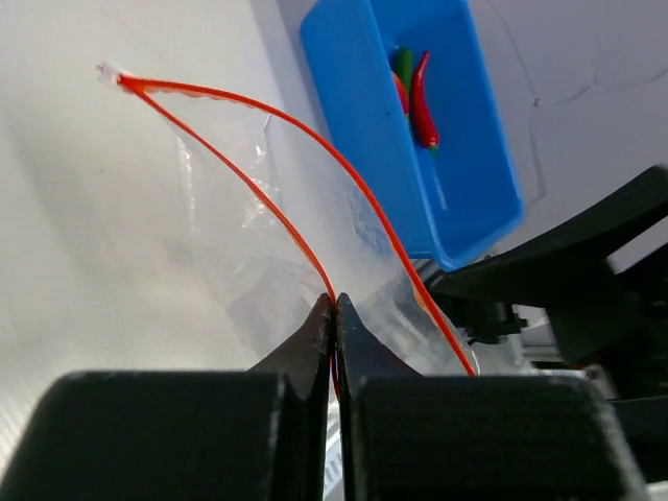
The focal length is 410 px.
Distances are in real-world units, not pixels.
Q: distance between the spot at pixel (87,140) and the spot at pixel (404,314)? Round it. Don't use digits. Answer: Eighteen inches.
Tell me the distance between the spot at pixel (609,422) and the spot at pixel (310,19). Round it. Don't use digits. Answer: Twenty-three inches.
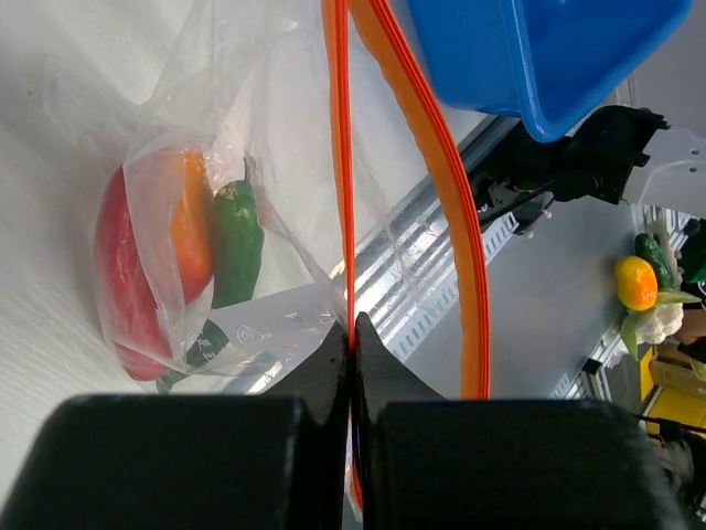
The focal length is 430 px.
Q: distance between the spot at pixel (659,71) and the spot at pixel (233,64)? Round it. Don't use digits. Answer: Twenty-five inches.
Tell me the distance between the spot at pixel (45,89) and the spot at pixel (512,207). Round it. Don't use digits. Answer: Eighteen inches.
